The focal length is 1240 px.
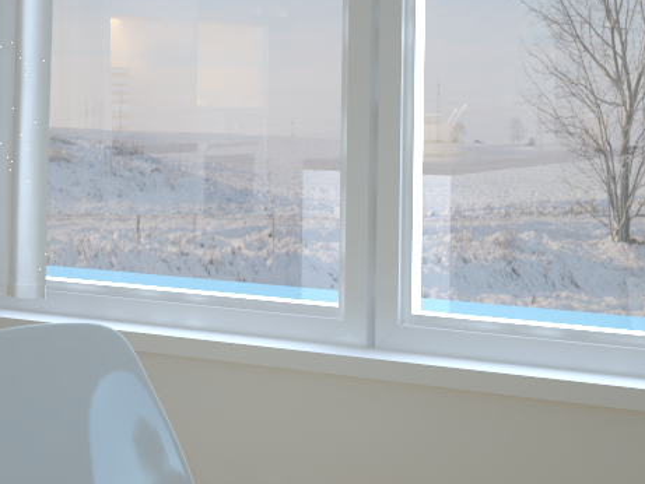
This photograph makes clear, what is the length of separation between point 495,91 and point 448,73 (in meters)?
0.14

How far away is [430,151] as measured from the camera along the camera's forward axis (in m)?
3.07

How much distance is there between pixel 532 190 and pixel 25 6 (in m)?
1.52

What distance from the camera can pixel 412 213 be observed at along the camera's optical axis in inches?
122

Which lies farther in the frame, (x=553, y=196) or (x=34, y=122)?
(x=34, y=122)

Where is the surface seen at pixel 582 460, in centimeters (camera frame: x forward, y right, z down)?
(284, 59, 50)

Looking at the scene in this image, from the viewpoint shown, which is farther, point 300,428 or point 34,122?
point 34,122

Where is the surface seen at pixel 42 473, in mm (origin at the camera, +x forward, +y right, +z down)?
(1510, -317, 262)

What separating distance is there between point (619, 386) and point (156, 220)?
1421 mm

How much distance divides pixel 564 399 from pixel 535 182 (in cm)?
51

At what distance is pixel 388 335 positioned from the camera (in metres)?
3.14

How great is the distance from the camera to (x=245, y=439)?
10.9 feet

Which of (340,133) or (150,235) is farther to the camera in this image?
(150,235)

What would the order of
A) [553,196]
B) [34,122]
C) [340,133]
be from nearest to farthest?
[553,196]
[340,133]
[34,122]

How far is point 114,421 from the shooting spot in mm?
1562

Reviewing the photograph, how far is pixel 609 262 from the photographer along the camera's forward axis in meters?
2.86

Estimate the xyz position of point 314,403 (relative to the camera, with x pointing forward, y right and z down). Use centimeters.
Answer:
(320, -2, 40)

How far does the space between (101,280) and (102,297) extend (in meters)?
0.06

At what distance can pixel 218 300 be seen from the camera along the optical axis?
11.2ft

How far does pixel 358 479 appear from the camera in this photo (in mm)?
3156

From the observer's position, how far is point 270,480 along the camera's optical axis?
3293mm

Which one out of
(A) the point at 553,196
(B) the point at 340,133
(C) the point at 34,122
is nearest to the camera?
(A) the point at 553,196

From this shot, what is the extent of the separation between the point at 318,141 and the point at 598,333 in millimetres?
884
